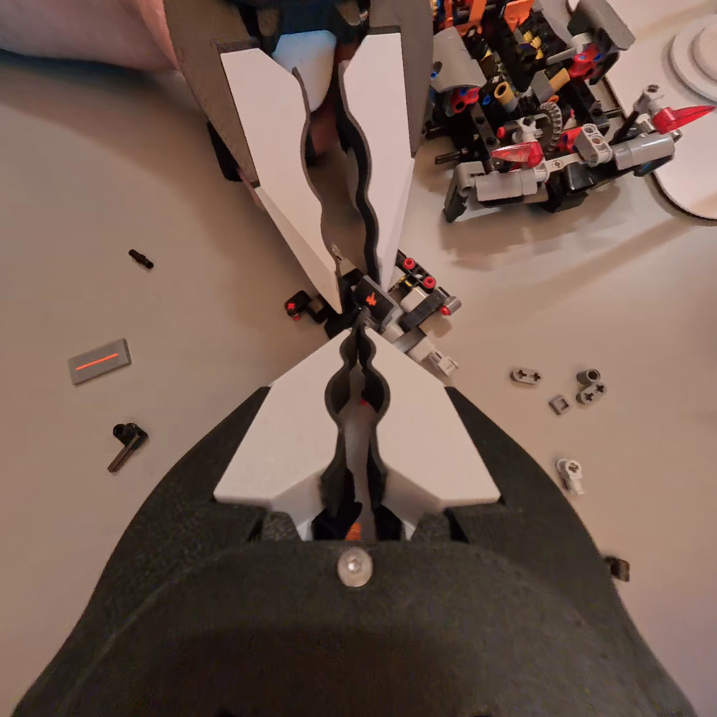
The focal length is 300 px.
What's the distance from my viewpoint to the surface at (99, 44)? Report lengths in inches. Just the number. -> 7.3
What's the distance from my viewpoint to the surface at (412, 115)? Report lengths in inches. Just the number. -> 4.9
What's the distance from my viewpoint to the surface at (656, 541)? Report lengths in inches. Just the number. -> 5.7
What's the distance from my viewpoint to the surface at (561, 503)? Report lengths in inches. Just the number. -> 2.5
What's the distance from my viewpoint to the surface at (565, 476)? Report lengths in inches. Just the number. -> 5.8
